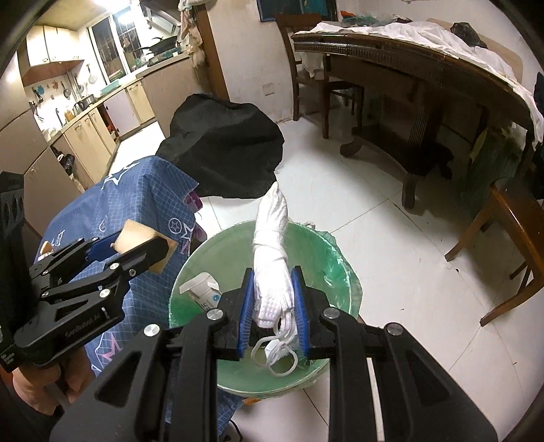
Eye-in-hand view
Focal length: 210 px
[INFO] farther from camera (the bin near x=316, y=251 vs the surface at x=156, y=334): the bin near x=316, y=251
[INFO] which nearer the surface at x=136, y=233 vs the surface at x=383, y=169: the surface at x=136, y=233
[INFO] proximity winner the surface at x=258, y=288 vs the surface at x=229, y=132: the surface at x=258, y=288
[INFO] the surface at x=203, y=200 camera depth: 113.4 cm
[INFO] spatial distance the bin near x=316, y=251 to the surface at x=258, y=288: 19.9 cm
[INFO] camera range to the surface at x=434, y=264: 68.4 cm
